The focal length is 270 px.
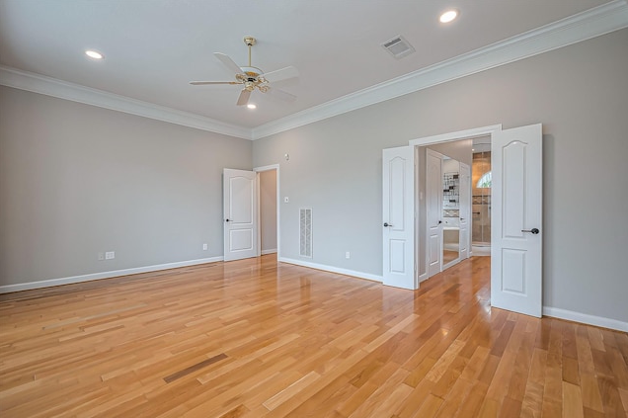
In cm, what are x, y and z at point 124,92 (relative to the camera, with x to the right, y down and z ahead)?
(-333, -205, 477)

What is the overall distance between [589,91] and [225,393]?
14.8 feet

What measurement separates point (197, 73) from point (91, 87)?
211cm

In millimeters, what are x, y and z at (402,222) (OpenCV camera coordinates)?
(1383, 215, 4230)

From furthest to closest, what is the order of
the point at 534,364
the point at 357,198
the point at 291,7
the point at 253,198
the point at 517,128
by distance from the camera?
the point at 253,198 → the point at 357,198 → the point at 517,128 → the point at 291,7 → the point at 534,364

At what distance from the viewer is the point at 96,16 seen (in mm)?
2869

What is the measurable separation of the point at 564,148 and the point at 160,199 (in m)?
6.50

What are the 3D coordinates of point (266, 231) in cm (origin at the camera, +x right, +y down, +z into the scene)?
(-137, 65, 778)

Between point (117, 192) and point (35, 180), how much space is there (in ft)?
3.55

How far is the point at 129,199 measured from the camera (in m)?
5.17

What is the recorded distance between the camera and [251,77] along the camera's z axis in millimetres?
3225

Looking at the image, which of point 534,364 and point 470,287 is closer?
point 534,364

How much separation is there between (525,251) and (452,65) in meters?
2.60

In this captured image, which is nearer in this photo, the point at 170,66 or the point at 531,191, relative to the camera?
the point at 531,191

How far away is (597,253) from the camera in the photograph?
287 centimetres

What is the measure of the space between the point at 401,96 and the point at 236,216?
454 cm

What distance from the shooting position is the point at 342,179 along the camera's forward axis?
5.18m

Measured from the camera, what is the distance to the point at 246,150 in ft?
23.1

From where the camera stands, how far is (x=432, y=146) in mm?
4786

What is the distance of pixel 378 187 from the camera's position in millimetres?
4633

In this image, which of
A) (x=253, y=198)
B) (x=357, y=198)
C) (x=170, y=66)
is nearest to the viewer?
(x=170, y=66)

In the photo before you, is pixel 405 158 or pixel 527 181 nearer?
pixel 527 181

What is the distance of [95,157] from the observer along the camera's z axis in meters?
4.80
